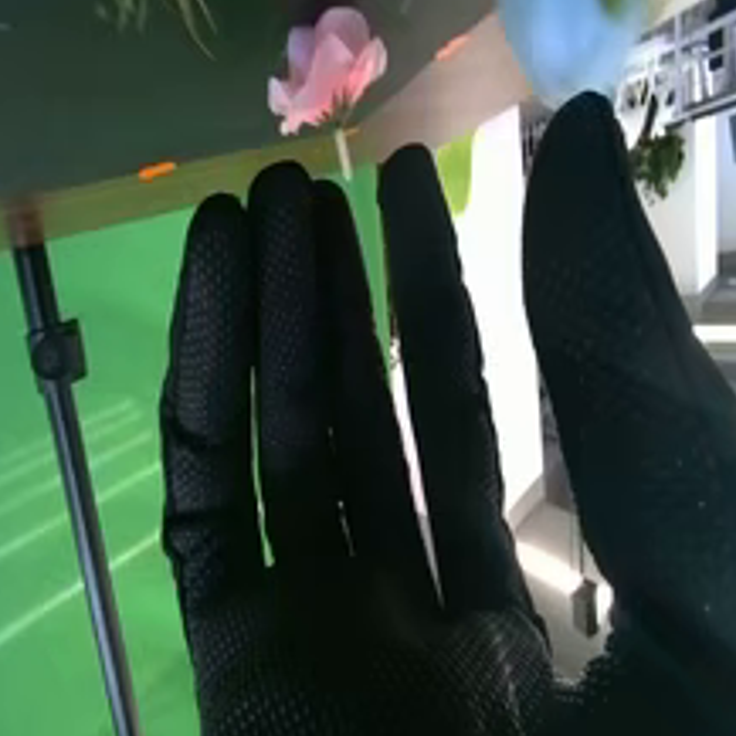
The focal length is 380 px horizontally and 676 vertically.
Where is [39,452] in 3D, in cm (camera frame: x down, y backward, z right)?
(11.5, -92.8, -79.3)

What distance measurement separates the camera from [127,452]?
1.04 m

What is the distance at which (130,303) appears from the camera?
3.414 ft

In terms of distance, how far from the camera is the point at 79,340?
0.35 m

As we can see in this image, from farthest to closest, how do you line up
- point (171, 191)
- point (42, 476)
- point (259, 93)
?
point (42, 476) > point (171, 191) > point (259, 93)

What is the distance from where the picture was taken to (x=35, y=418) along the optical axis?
3.029 ft

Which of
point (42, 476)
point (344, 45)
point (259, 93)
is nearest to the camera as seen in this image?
point (344, 45)

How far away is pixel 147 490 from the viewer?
1069 mm

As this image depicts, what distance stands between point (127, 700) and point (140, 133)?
1.071 feet

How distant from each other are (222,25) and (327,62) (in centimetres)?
4.0

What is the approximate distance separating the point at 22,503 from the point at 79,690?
11.98 inches

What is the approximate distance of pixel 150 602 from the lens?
1.08 meters

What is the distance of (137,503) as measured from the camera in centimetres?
105.5

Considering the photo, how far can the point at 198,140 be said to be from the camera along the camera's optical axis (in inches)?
9.09

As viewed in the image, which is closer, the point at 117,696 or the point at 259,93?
the point at 259,93

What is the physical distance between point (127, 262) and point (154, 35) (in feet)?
3.50

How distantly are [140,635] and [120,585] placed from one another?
0.327 feet

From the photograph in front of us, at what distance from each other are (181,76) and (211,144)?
3.21 inches

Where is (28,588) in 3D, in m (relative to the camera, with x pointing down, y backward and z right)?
(0.295, -0.919, -0.807)

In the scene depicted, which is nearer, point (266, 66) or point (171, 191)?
point (266, 66)

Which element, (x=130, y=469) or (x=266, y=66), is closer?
(x=266, y=66)

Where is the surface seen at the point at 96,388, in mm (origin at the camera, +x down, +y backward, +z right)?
(30, -1001, -707)

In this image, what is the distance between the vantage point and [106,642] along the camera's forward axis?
363mm
